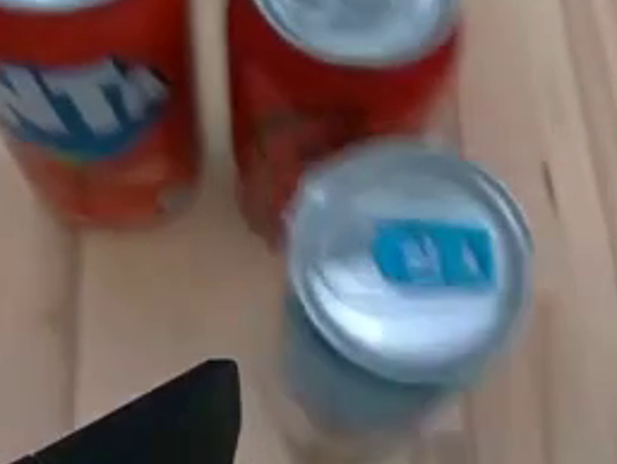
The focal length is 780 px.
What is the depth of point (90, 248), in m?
0.282
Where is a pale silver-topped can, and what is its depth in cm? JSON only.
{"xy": [406, 224], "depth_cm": 16.3}
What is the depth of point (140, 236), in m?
0.287
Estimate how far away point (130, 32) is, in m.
0.193
